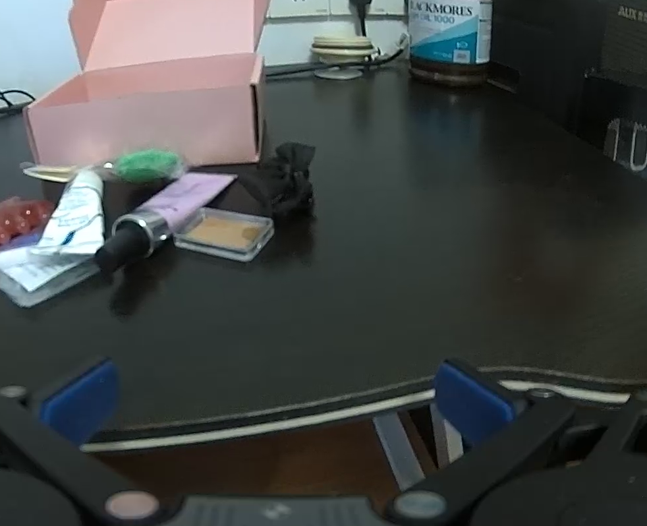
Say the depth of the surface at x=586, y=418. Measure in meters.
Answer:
0.082 m
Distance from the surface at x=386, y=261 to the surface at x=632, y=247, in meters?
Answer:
0.156 m
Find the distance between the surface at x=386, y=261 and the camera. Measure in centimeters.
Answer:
24.0 cm
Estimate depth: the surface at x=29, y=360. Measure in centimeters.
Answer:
17.5 cm
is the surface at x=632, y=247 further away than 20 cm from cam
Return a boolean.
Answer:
True
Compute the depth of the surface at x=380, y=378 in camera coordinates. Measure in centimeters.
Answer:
17.6 cm
